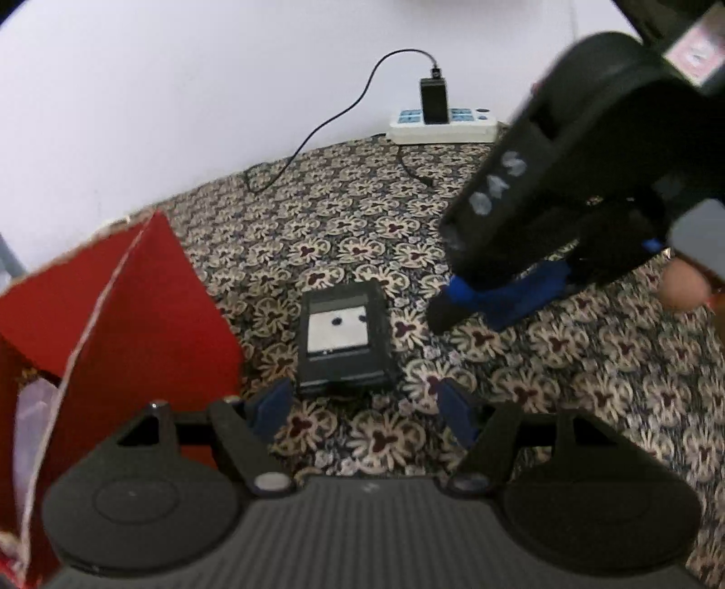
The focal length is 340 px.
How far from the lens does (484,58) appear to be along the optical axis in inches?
17.74

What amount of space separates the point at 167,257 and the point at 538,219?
172mm

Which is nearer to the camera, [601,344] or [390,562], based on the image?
[390,562]

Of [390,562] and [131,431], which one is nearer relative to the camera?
[390,562]

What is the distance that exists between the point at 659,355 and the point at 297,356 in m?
0.259

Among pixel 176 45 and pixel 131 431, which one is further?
pixel 176 45

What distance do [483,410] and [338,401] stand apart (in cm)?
12.0

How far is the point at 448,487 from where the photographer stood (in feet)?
0.192

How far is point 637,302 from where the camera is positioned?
212 millimetres

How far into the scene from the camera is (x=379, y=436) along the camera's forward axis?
183 mm

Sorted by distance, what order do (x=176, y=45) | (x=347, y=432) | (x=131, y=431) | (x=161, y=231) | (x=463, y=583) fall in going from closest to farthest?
1. (x=463, y=583)
2. (x=131, y=431)
3. (x=161, y=231)
4. (x=347, y=432)
5. (x=176, y=45)

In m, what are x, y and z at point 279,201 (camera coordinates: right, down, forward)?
(-0.121, -0.127, 0.407)

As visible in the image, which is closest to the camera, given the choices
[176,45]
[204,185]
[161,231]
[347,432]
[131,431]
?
[131,431]

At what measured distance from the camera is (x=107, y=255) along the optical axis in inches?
6.32

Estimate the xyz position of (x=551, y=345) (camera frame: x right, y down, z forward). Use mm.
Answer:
(120, 30, 205)

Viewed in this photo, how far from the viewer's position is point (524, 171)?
77mm

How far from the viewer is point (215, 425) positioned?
0.262ft

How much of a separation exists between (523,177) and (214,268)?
0.324 metres

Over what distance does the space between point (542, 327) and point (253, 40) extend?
543 mm

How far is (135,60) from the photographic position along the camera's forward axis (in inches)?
13.16

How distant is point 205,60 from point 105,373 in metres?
0.523

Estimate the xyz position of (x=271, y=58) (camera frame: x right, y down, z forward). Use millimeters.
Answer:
(-160, -377, 406)

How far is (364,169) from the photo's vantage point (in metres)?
0.430
